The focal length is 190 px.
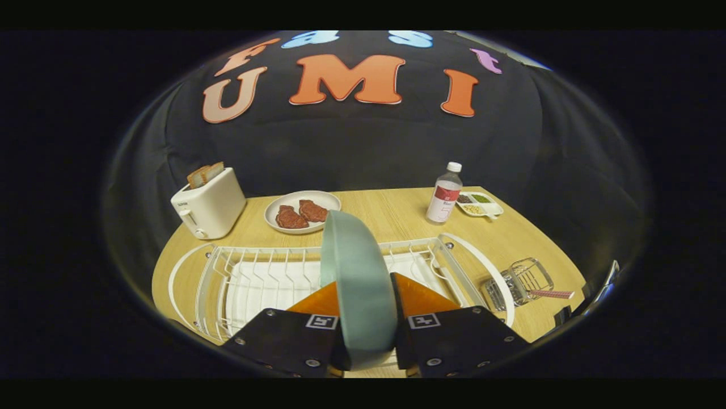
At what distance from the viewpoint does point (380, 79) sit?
0.410 meters

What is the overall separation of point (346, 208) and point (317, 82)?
0.436 meters

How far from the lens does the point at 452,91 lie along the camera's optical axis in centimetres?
44.3

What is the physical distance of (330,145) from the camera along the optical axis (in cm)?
52.6

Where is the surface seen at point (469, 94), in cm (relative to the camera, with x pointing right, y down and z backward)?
(36.0, -47.4, -44.6)

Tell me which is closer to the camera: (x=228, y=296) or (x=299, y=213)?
(x=228, y=296)

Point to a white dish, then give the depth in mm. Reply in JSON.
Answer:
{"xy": [286, 201], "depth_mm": 486}

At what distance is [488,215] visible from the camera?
1.493ft

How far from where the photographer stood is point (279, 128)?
0.463 metres

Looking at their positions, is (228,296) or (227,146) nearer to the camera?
(228,296)

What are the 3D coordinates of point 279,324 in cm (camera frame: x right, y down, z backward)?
(-4.1, 6.0, -6.4)

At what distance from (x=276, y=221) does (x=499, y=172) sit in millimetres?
882

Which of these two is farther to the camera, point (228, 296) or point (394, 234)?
point (394, 234)

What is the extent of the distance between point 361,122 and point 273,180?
0.360m

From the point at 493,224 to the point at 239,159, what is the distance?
827 millimetres

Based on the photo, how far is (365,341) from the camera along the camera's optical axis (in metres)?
0.068

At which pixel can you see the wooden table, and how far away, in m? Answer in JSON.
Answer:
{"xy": [396, 213], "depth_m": 0.482}

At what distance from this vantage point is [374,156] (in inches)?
22.34

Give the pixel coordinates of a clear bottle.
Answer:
(444,196)

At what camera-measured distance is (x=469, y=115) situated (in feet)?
1.642

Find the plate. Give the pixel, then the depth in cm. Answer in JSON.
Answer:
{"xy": [355, 284], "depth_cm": 9.3}

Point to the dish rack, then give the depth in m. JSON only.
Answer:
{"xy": [238, 273], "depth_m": 0.264}

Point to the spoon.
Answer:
(551, 293)
